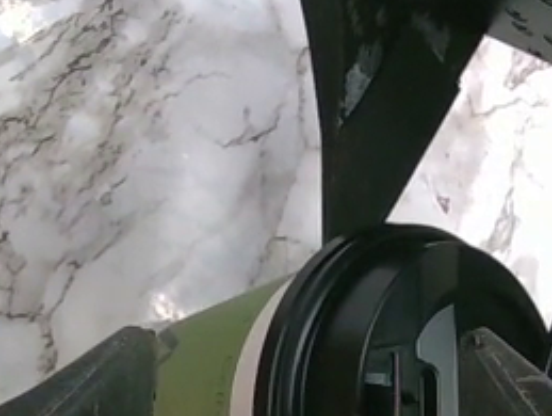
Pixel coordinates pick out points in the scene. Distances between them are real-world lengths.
- Euclidean distance the spot at column 184, row 246 to the spot at column 24, row 30: 8.6 centimeters
- depth at the spot at column 165, row 370: 23.1 centimeters
- distance camera to the spot at column 24, row 30: 27.4 centimeters
- the spot at column 278, row 84 depth: 32.6 centimeters
- 3D distance between the spot at column 156, row 114 and the spot at column 28, row 336: 8.8 centimeters
- the spot at column 184, row 246 distance from viewpoint: 29.0 centimeters
